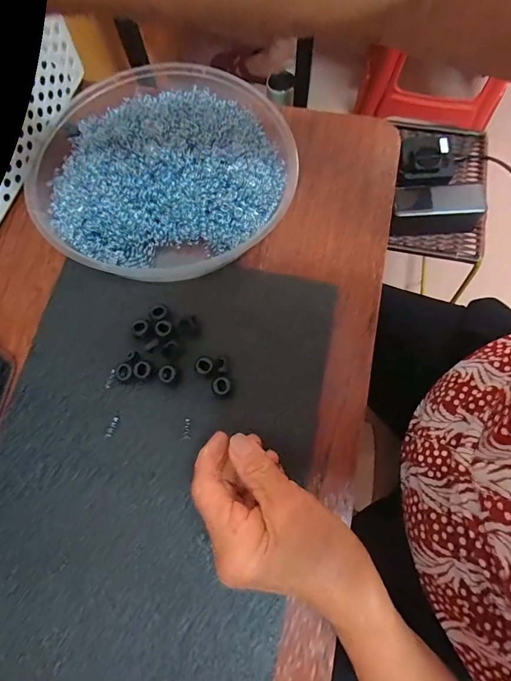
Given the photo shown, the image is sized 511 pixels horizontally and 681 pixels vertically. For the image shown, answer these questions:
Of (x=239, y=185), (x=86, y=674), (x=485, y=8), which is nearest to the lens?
(x=485, y=8)

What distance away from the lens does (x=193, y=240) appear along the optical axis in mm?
325

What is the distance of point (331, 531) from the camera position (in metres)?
0.197

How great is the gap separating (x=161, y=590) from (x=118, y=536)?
48 millimetres

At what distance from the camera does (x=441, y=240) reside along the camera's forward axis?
1.846 ft

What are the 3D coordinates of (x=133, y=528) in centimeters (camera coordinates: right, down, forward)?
(-9.0, 13.8, 26.5)

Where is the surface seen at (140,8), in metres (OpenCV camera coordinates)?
(-0.065, -0.189, 0.205)

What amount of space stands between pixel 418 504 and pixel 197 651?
213 mm

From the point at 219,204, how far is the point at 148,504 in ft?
0.824

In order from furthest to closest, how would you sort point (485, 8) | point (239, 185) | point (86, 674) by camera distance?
point (239, 185), point (86, 674), point (485, 8)

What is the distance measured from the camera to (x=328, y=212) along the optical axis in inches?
13.98

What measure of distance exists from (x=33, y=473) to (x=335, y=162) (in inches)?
15.35

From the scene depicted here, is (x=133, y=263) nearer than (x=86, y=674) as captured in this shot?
No

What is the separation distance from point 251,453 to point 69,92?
413 mm

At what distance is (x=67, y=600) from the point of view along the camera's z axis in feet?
0.833

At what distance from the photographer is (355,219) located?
13.81 inches

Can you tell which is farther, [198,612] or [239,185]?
[239,185]

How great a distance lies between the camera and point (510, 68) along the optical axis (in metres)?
0.183

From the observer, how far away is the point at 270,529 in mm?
188

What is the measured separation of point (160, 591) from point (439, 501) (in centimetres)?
23.5

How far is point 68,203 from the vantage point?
0.314 m

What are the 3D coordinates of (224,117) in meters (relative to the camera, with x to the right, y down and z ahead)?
(-0.029, -0.204, 0.329)

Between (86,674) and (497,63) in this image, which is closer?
(497,63)
